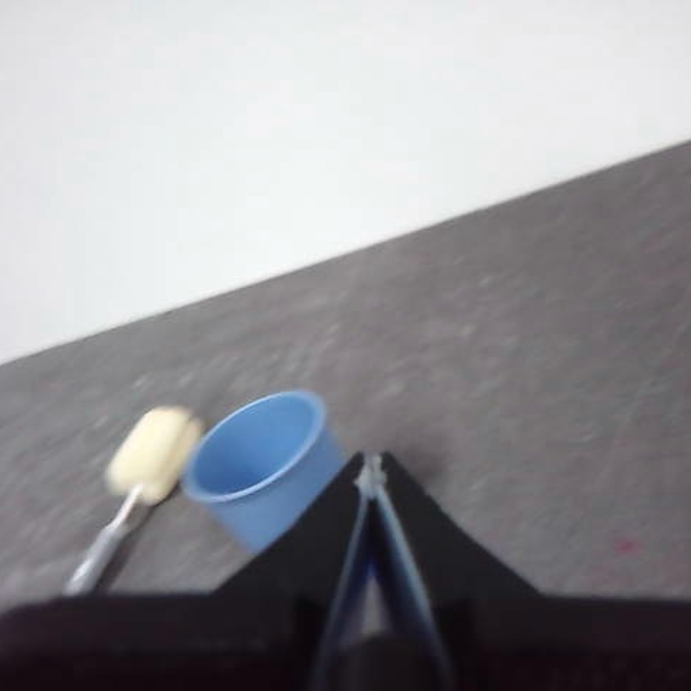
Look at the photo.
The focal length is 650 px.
whats the distance gripper tips -> the cup
Measure in m. -> 0.26 m
